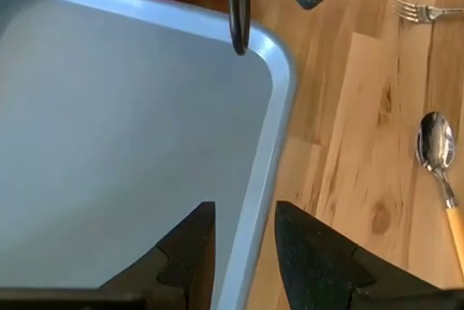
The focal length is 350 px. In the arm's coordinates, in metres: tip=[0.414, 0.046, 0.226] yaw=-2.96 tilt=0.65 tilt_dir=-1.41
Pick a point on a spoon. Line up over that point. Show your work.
Spoon: pixel (435, 145)
Where the gripper would land: (225, 250)
Error right in the image ~ 0.215 m
Error up in the image ~ 0.102 m
Image right, in the arm's axes = (cos(yaw), sin(yaw)) = (cos(-2.96), sin(-2.96)) = (-0.984, -0.181)
Image up, in the arm's axes = (-sin(yaw), cos(yaw)) = (0.181, -0.984)
Move = error right * image right + error up * image up = 0.215 * (-0.984, -0.181) + 0.102 * (0.181, -0.984) = (-0.193, -0.139) m
Target = tip + move = (0.414, 0.046) + (-0.193, -0.139) = (0.221, -0.093) m
Distance to move = sqrt((-0.193)**2 + (-0.139)**2) = 0.238 m
Already lined up (within 0.02 m)? 0.238 >= 0.02, so no
